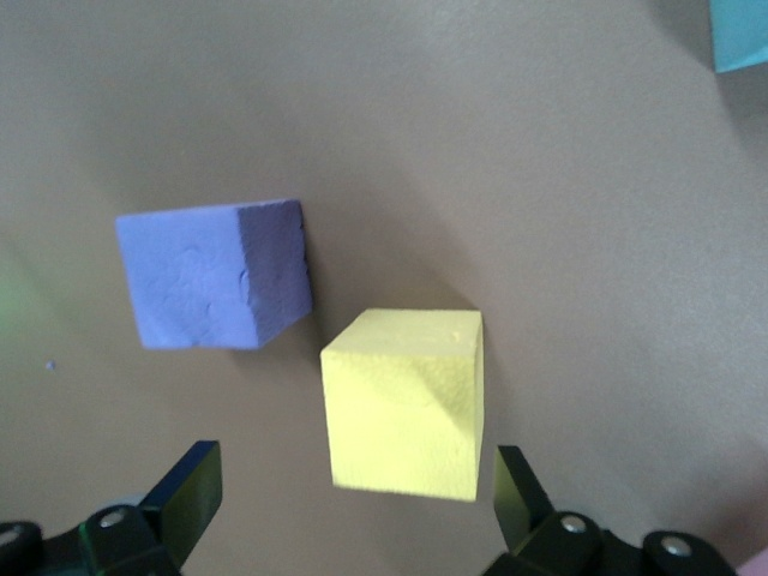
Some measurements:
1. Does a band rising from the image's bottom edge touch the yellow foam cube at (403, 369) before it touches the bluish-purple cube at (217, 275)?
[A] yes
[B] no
A
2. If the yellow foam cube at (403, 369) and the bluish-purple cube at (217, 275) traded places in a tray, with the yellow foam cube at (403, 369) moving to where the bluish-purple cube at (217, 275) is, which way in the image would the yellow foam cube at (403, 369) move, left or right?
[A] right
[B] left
B
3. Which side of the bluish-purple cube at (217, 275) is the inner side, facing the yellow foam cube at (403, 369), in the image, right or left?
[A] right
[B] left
A
